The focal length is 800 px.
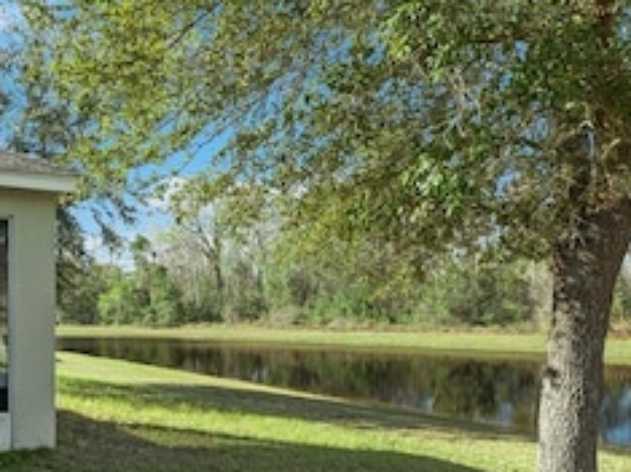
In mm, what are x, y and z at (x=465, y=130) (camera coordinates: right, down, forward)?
(732, -518, 4222)

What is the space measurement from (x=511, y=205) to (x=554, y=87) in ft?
3.51

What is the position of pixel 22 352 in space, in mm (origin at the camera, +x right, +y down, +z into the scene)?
(-2832, 1125, 7340)

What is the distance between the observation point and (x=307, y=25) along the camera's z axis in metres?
4.93

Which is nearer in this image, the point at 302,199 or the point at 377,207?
the point at 377,207

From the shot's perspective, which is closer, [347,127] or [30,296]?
[347,127]

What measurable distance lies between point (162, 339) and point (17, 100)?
31174 millimetres

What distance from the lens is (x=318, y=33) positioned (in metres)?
5.19

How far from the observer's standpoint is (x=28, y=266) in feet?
24.4

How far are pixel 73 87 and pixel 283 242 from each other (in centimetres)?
224

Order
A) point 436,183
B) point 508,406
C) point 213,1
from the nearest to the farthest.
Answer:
1. point 436,183
2. point 213,1
3. point 508,406

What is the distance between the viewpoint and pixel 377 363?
32093 mm

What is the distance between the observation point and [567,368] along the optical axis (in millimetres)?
5607

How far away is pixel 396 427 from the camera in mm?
12833

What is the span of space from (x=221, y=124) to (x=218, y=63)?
474mm

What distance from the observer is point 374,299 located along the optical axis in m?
7.88

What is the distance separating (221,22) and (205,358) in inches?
1154

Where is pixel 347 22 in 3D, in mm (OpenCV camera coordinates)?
(165, -1277, 5050)

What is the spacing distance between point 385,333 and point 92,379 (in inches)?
1022

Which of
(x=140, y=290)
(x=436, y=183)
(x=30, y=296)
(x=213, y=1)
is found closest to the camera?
(x=436, y=183)

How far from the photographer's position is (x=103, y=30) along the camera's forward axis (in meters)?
4.82

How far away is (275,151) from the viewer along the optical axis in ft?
17.8

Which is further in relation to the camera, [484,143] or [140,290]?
[140,290]
